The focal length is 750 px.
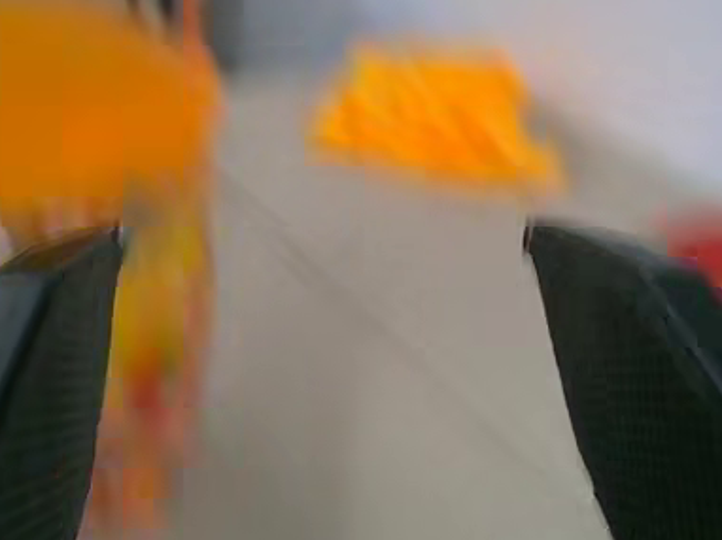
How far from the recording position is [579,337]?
0.09m

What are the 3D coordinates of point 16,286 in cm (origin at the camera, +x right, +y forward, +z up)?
(-3.4, 7.2, -0.2)

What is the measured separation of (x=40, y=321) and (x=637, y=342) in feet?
0.19

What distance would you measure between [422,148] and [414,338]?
0.822 ft

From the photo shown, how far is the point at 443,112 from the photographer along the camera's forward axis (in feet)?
2.13

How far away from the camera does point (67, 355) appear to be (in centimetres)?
7.6

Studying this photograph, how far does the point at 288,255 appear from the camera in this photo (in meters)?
0.51

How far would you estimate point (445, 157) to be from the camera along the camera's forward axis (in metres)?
0.64

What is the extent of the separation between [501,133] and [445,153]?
0.06 metres

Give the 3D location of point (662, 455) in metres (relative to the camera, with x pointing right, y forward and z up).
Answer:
(0.028, 0.073, -0.017)

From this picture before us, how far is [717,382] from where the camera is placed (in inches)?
2.61

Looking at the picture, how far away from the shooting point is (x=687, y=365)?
6.9 centimetres

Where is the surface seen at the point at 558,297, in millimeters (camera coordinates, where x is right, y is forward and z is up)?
(25, 99, -3)

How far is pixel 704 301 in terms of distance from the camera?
0.07 metres

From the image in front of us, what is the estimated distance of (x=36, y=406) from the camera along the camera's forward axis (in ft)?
0.22
